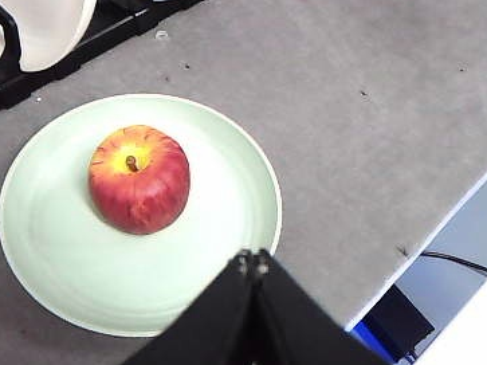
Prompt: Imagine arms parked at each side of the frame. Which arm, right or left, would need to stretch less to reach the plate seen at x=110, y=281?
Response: left

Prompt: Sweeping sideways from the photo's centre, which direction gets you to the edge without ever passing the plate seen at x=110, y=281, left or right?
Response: right

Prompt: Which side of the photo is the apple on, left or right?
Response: left

